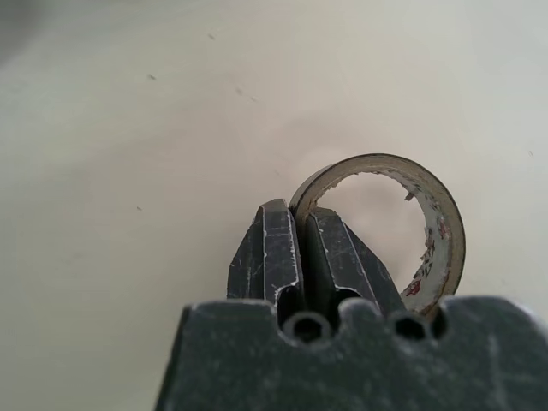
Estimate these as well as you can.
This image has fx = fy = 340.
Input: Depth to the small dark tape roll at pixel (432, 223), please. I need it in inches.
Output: 4.2
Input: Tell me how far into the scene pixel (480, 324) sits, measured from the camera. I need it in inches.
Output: 2.2
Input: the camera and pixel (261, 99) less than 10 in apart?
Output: yes
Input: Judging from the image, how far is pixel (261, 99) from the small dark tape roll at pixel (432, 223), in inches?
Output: 2.8
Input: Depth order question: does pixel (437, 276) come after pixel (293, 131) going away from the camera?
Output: no
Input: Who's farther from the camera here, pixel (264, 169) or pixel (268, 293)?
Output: pixel (264, 169)
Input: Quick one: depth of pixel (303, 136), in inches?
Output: 4.7
